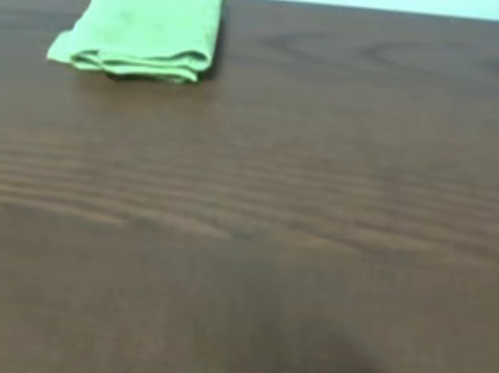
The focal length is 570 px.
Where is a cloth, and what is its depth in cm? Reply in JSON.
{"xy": [143, 33], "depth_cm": 45.5}
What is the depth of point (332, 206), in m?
0.35
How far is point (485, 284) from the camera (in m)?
0.31
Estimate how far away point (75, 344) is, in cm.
27.1
